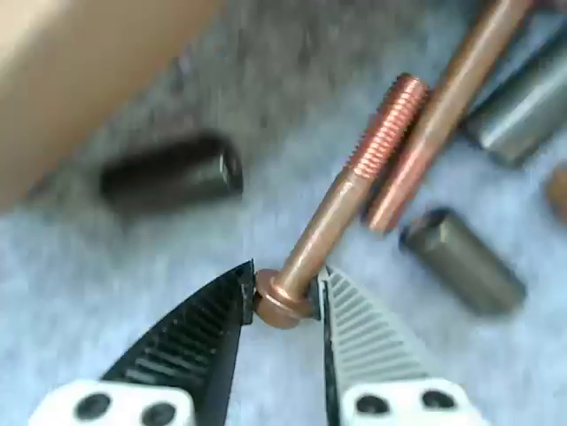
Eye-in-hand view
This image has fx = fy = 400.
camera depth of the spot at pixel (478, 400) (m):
0.139
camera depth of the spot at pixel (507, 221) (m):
0.114
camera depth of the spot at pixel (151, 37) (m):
0.077
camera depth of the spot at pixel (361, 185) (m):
0.099
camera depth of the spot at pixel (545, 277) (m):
0.120
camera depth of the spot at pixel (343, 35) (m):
0.098
